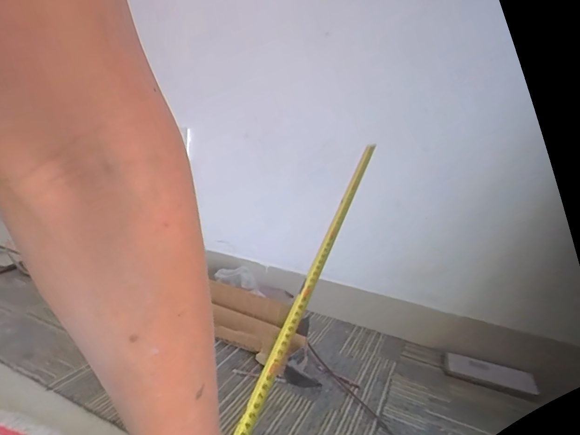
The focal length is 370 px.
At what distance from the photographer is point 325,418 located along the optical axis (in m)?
0.569

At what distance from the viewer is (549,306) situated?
2.092 ft

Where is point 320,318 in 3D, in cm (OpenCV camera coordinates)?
(7.1, 23.2, 84.6)

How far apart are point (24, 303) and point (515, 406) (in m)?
1.008

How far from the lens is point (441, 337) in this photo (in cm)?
77.4

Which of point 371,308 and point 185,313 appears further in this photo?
point 371,308

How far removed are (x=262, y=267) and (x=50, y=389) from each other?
1.577ft

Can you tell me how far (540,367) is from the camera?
2.278 ft

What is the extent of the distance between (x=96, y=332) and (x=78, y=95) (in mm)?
112

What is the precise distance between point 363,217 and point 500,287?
0.908ft

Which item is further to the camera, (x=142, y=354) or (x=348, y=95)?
(x=348, y=95)

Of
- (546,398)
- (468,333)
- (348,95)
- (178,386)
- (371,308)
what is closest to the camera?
(178,386)

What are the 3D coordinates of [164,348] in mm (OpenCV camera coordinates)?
(-68, 70, 198)

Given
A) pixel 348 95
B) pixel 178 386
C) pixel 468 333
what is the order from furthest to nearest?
pixel 468 333 > pixel 348 95 > pixel 178 386

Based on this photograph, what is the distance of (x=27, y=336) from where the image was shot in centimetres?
70.2

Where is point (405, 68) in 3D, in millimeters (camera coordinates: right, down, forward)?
(123, -159, 396)

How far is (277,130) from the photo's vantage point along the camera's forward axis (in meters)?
0.799

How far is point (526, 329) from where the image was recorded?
69.0 centimetres

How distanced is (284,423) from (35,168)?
20.73 inches

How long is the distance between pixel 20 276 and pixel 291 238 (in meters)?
0.695

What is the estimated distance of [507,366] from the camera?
2.375ft

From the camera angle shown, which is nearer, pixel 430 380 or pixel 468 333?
pixel 430 380

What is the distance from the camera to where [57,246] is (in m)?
0.168
